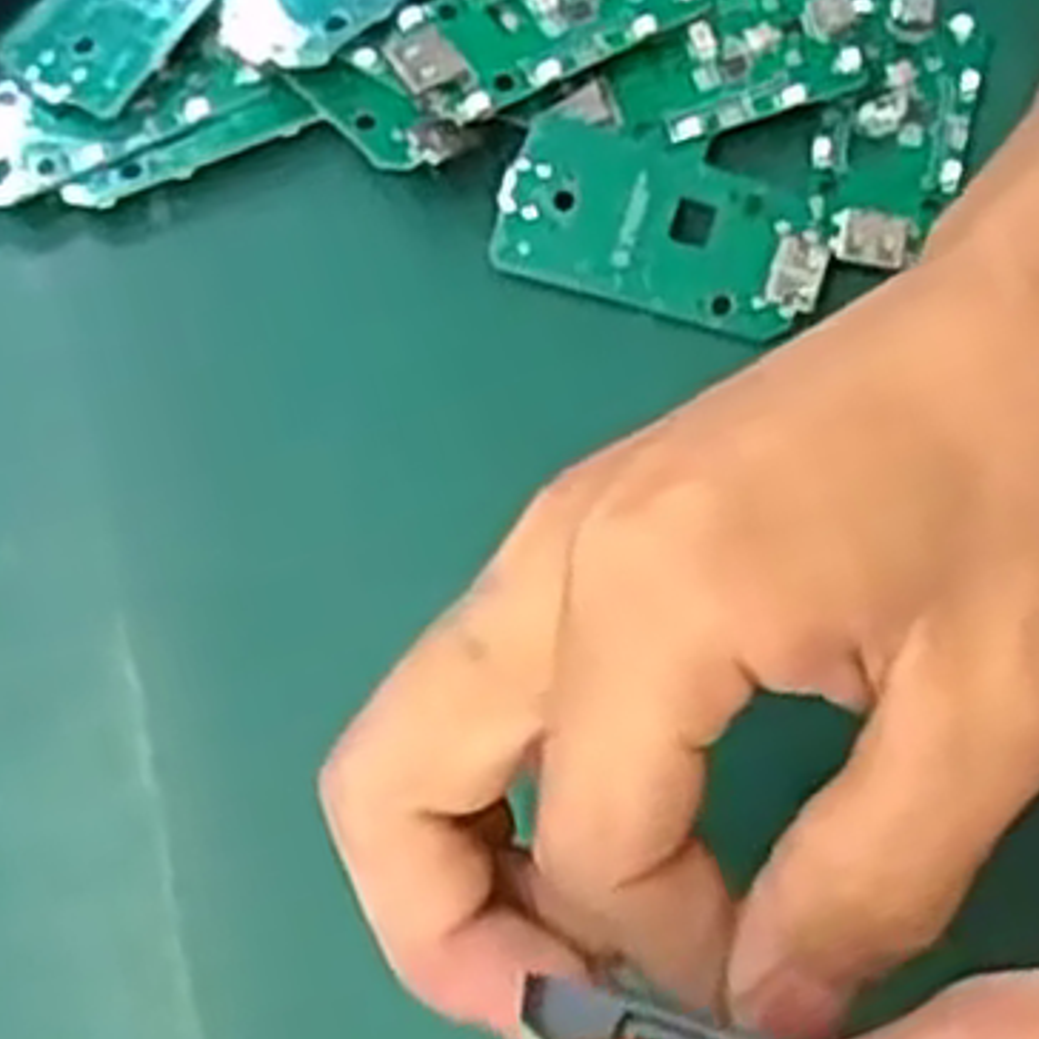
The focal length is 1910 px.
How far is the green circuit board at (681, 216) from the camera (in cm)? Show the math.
Edges: (500, 182), (829, 272)
Real size ≈ 6.6 cm
Apparent size = √((829 - 500)² + (272 - 182)²) = 341 px
Distance = focal length × real size / apparent size = 1910 × 6.6 / 341 = 37.0 cm
